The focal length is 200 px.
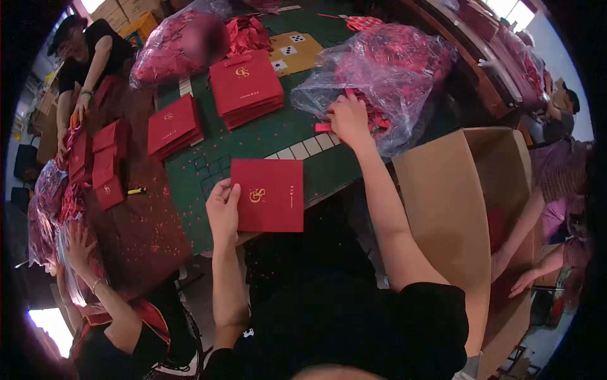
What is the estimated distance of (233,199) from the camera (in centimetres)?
33.7

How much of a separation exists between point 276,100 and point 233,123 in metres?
0.112

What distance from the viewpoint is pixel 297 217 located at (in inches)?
14.52

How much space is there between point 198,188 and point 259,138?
17.3cm

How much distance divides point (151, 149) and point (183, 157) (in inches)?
3.48

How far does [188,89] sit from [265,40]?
26.4 centimetres

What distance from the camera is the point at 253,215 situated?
359 millimetres

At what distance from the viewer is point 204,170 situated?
39.1cm

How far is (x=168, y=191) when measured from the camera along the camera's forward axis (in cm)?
37.7

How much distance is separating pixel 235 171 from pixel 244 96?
0.165 m

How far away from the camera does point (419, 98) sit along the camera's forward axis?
32.5 cm

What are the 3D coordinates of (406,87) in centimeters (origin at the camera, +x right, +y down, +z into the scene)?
(26.6, -26.5, 39.5)

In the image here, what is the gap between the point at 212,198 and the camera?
32.0 centimetres

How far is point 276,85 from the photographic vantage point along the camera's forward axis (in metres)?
0.391

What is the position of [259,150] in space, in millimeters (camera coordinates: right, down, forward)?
(-95, -88, 409)

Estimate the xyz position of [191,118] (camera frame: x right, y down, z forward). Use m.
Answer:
(-0.251, -0.160, 0.361)

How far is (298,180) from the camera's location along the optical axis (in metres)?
0.380

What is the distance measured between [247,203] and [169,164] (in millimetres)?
239
